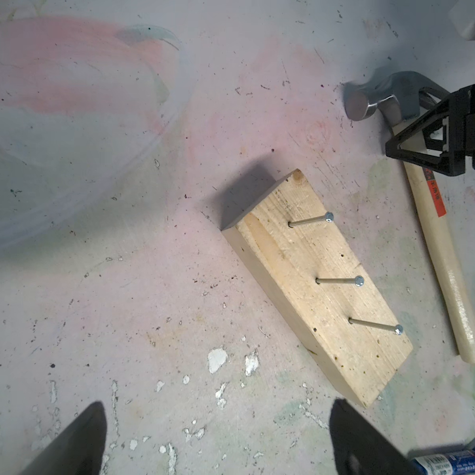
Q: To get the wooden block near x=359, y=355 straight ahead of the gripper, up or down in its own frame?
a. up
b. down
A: b. down
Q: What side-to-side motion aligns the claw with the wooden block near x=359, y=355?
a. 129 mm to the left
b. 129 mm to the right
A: b. 129 mm to the right
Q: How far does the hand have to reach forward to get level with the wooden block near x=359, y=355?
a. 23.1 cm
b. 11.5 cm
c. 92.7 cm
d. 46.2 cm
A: b. 11.5 cm
